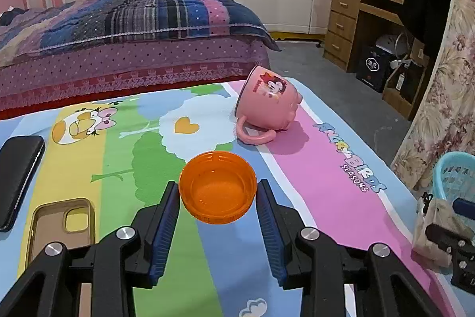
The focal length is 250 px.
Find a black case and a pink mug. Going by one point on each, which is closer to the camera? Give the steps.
Black case: at (14, 151), depth ≈ 25.4 cm
Pink mug: at (268, 101), depth ≈ 29.3 cm
Comparison: 25.4 < 29.3
Closer to the camera: black case
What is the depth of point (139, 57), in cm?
94.8
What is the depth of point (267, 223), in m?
0.095
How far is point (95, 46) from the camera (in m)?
0.882
